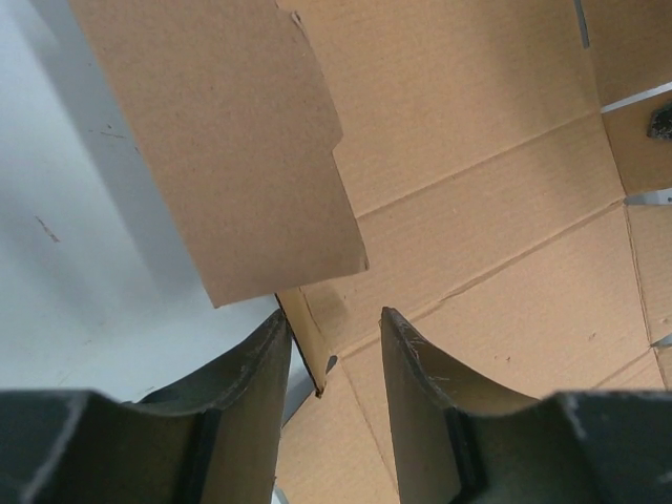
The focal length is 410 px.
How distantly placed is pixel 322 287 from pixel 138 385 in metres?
0.08

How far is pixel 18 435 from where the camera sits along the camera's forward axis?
0.03 meters

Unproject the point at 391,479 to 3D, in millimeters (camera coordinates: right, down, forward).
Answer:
(24, 100, 184)

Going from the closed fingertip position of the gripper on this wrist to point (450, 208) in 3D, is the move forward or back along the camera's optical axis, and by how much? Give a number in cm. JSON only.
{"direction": "forward", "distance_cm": 2.9}

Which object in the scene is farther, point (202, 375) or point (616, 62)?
point (616, 62)

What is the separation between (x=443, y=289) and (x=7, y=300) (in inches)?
6.48

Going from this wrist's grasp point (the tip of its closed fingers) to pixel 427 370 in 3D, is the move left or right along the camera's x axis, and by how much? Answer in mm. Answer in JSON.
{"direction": "right", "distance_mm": 21}

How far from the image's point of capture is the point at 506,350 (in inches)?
7.75

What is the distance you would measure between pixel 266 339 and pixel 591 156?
18.9 centimetres

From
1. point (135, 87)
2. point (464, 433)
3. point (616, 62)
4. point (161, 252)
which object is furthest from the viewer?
point (616, 62)

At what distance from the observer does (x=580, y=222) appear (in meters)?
0.20

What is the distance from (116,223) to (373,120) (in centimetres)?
10.4

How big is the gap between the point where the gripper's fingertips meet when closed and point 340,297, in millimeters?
18

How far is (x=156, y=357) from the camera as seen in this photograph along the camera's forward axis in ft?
0.50

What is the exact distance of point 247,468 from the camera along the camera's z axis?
0.246ft

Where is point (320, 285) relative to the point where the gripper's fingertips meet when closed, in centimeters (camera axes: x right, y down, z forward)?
(-0.5, -0.7, 1.5)

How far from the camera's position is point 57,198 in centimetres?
13.7

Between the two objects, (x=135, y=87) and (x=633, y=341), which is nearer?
(x=135, y=87)

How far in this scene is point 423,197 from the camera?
0.568ft

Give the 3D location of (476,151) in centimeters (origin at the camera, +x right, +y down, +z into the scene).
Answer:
(6.1, -4.8, 17.9)

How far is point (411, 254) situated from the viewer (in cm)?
17.4

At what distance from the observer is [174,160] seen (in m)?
0.12

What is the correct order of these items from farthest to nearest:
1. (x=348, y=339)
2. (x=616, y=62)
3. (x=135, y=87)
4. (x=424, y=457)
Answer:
(x=616, y=62) > (x=348, y=339) > (x=135, y=87) > (x=424, y=457)

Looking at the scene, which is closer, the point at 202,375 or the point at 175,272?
the point at 202,375

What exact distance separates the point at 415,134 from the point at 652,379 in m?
0.20

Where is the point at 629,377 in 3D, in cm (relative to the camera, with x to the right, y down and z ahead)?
(16.5, 6.7, 22.8)

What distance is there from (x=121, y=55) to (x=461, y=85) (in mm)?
130
